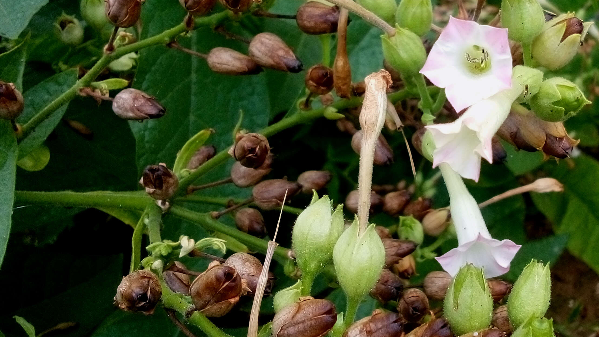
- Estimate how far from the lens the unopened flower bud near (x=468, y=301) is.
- 0.257 m.
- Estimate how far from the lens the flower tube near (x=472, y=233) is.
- 0.300 m.
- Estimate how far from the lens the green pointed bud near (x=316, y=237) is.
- 0.272 m.
